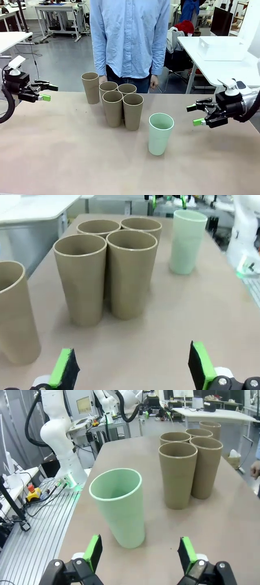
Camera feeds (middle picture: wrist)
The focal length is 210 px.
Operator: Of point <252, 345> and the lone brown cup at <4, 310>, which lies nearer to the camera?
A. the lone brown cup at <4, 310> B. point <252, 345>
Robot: A. the lone brown cup at <4, 310>
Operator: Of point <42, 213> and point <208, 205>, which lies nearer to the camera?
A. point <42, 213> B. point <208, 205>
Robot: A. point <42, 213>
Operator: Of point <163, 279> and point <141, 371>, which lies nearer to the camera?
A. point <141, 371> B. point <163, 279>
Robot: A. point <141, 371>
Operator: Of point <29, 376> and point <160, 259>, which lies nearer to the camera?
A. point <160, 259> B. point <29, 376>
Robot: B. point <29, 376>
